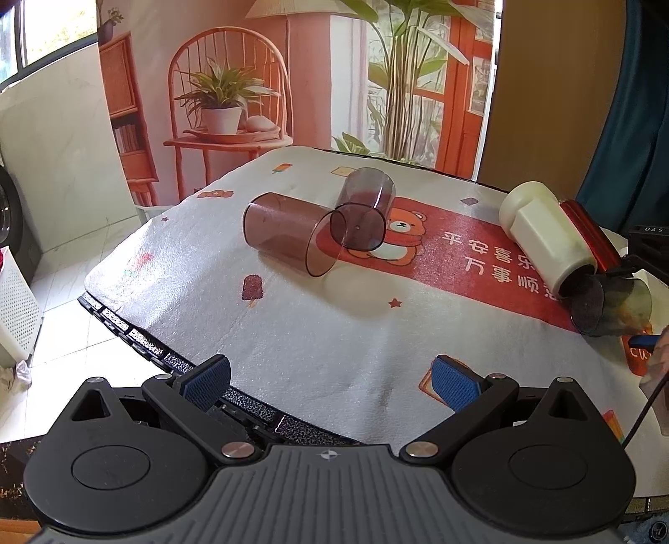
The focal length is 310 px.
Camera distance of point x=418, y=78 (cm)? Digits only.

60.1

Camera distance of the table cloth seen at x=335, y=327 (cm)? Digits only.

27.6

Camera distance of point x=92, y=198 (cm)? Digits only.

126.9

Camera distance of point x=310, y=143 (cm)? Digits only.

79.9

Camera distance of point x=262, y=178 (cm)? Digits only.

51.5

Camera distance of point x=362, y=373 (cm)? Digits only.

24.1

